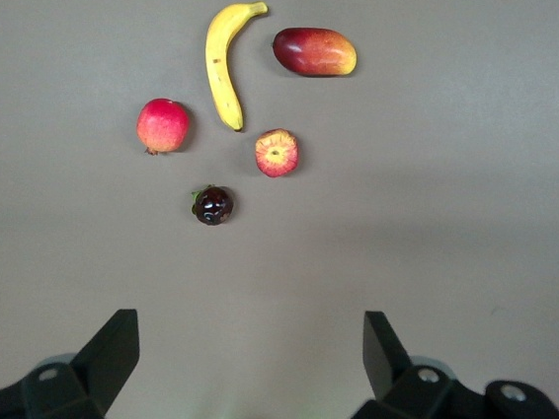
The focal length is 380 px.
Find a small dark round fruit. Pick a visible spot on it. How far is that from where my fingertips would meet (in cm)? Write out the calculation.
Where the fingertips would meet: at (250, 331), depth ≈ 16.4 cm
Small dark round fruit: at (213, 205), depth ≈ 58.1 cm
Forward = object depth − fingertip depth = 58.1 − 16.4 = 41.7 cm
Right of the fingertips ≈ -8.2 cm
Down from the fingertips ≈ -3.4 cm
Total distance = √(forward² + right² + down²) = √(41.7² + (-8.2)² + (-3.4)²) = 42.6 cm
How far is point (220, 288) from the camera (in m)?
0.655
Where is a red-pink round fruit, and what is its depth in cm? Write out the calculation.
Pixel: (163, 124)
Edge pixels: (136, 126), (190, 126)
Span in the image = 190 − 136 = 54 px
Actual span ≈ 7.6 cm
Distance = focal length × actual span ÷ span in the image = 380 × 7.6 ÷ 54 = 53.5 cm
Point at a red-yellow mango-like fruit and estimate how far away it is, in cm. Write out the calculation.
Pixel: (313, 51)
Edge pixels: (274, 52), (356, 52)
Span in the image = 356 − 274 = 82 px
Actual span ≈ 11.7 cm
Distance = focal length × actual span ÷ span in the image = 380 × 11.7 ÷ 82 = 54.2 cm
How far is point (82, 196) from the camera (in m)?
0.639
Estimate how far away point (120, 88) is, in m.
0.607
